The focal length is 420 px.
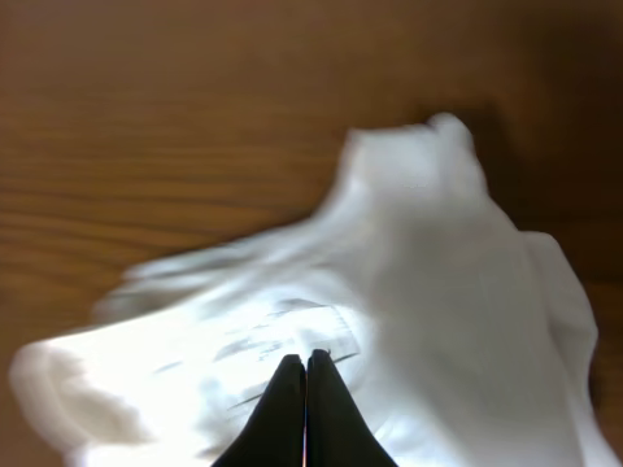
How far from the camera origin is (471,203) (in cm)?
18.2

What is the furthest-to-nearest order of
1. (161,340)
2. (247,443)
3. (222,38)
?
1. (222,38)
2. (161,340)
3. (247,443)

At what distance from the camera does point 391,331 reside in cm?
18.2

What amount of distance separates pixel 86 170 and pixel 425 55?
19.7 cm

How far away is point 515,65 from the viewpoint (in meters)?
0.193

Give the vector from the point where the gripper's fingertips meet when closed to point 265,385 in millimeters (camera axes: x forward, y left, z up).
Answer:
(98, 20, -36)

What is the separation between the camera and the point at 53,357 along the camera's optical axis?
22.2 cm

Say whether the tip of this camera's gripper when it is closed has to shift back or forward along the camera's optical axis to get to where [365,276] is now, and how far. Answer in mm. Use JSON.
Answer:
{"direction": "forward", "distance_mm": 93}

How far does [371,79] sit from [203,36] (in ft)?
0.339

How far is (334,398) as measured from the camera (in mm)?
71

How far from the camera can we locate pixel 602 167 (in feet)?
0.578

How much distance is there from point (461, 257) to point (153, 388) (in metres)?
0.158

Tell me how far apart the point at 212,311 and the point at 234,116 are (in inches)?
4.06

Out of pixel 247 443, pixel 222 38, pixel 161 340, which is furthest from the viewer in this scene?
pixel 222 38

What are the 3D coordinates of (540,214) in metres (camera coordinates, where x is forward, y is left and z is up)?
(0.179, -0.097, 0.008)

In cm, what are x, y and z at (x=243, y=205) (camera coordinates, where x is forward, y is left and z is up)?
(21.3, 3.5, 1.4)

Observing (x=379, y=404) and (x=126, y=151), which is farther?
(x=126, y=151)

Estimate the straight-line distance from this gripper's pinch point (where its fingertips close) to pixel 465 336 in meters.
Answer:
0.103

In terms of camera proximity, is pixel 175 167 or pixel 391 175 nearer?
pixel 391 175

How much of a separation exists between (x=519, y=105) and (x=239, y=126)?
0.136m

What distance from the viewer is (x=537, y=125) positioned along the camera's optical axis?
0.186 meters

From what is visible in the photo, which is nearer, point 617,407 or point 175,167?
point 617,407

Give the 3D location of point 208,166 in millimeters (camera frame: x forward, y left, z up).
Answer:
(223, 55, 35)

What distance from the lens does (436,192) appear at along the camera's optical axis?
18.6 centimetres

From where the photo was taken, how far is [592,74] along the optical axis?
0.184 meters

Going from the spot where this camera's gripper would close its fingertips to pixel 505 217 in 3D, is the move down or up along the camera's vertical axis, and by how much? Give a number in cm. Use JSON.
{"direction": "up", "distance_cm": 4.1}

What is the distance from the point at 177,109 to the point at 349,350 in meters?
0.160
